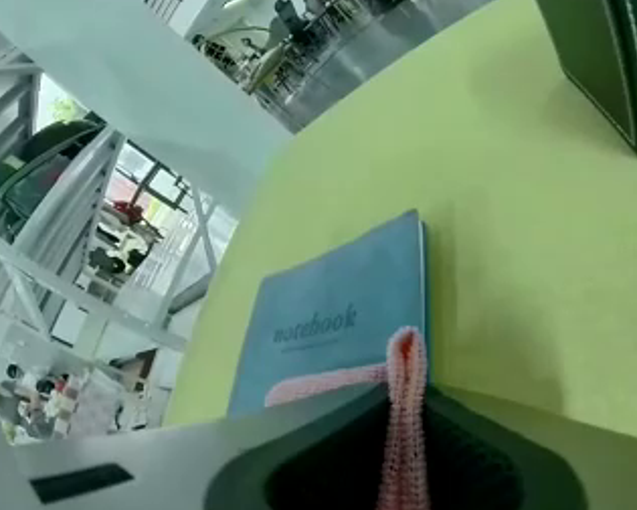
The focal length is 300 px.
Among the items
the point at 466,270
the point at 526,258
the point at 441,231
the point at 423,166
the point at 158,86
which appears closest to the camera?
the point at 526,258

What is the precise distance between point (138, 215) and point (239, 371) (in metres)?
5.38

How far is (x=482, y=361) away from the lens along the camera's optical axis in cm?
9.9

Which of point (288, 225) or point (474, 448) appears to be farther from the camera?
point (288, 225)

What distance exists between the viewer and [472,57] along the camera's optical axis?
7.71 inches

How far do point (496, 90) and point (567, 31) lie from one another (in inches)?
3.03

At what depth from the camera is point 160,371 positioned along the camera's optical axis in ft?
7.75

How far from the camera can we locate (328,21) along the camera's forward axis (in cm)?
407.7

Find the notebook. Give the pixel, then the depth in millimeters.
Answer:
(332, 314), 164 millimeters

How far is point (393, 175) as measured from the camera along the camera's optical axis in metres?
0.20

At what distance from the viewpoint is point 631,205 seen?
72mm

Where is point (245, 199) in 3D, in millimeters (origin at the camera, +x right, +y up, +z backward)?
(-225, 166, -951)

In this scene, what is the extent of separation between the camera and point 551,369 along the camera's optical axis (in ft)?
0.26

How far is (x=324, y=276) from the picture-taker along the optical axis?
187mm

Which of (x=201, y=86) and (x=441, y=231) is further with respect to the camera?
(x=201, y=86)

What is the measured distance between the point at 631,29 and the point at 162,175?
4893mm

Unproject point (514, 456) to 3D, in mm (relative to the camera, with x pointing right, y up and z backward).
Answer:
(42, -48, -54)

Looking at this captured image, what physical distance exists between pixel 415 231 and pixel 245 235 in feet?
0.91
